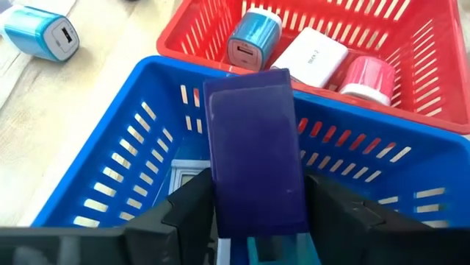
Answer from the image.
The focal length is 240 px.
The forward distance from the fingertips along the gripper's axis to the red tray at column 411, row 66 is 6.1 centimetres.
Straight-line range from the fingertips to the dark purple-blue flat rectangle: 2.7 centimetres.
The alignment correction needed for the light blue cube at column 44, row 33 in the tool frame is 14.2 centimetres left and 6.5 centimetres up.
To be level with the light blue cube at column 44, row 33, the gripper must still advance 7.8 centimetres.
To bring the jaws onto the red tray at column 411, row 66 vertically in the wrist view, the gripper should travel 4.5 centimetres up.
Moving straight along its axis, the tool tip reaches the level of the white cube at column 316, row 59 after 6.7 centimetres.
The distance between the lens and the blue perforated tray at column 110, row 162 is 10.1 centimetres.
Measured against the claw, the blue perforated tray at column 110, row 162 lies left.
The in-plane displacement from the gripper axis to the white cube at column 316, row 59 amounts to 4.1 centimetres right and 4.8 centimetres up.
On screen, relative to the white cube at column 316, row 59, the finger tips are lower.
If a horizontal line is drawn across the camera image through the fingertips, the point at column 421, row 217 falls below it.
